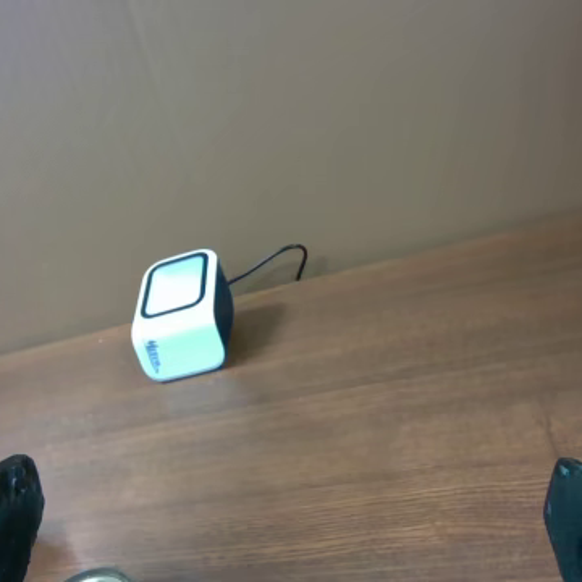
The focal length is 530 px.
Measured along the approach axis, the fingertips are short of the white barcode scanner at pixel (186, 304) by 0.389 metres.
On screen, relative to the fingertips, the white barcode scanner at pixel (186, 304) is higher.
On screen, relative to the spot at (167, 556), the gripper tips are higher.
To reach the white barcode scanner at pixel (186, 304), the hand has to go left.
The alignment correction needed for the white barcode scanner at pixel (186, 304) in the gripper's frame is 0.108 metres left and 0.156 metres down.
